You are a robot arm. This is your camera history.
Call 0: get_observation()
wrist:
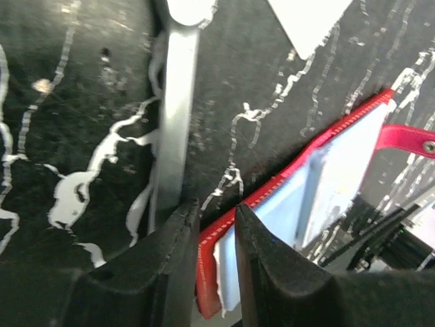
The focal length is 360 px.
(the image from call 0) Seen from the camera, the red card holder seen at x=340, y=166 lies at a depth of 9 inches.
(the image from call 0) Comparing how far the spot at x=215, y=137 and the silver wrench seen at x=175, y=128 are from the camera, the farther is the spot at x=215, y=137.
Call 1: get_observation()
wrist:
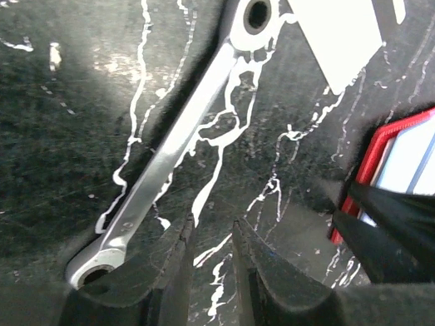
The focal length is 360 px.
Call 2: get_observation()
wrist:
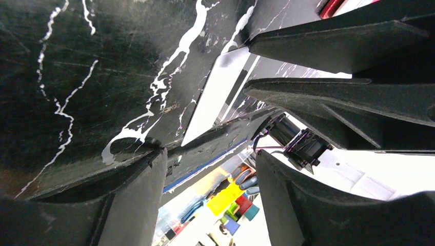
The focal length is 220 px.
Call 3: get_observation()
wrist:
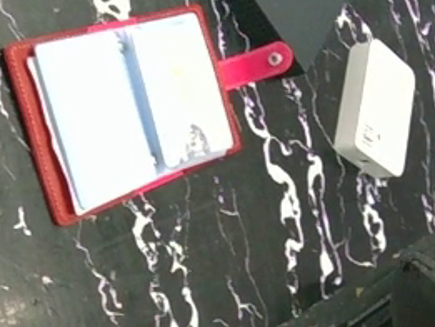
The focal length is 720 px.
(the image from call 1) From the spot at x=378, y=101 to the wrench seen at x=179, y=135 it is 5 inches.
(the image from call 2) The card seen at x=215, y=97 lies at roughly 6 inches from the camera.
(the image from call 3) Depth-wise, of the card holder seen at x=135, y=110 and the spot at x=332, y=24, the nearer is the card holder seen at x=135, y=110.
